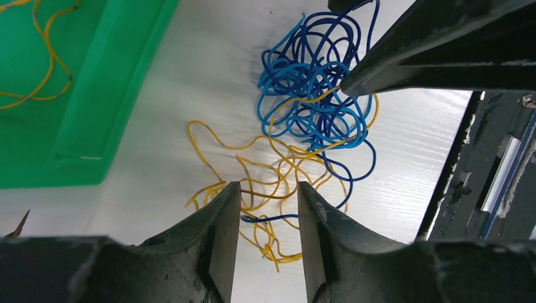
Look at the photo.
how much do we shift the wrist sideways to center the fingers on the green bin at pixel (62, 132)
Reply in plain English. It's 91 mm left.
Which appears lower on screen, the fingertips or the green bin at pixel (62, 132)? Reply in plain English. In the 2D image, the fingertips appear lower than the green bin at pixel (62, 132).
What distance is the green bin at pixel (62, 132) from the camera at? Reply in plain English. That's 120 mm.
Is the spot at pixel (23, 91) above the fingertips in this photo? Yes.
